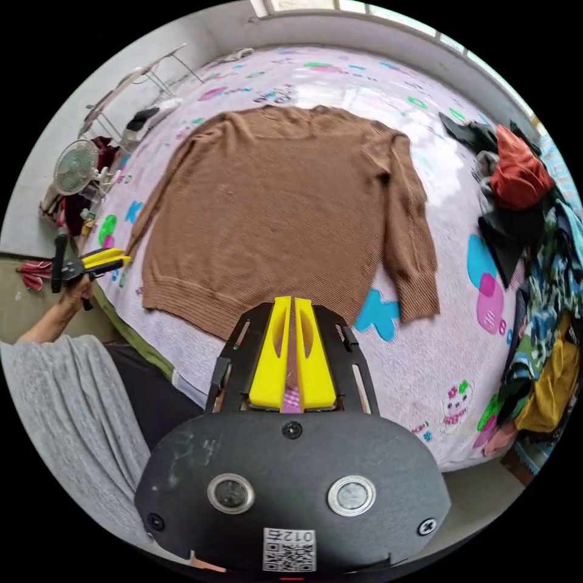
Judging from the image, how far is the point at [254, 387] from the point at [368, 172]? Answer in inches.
That's roughly 13.4 inches.

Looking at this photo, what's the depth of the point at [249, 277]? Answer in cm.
Depth: 23.7 centimeters.

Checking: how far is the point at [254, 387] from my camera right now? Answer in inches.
The depth is 2.4 inches.

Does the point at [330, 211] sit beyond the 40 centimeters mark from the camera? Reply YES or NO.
NO.

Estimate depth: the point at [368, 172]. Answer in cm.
23.4 centimeters, roughly.

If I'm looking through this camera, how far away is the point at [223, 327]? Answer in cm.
Depth: 23.6 centimeters.

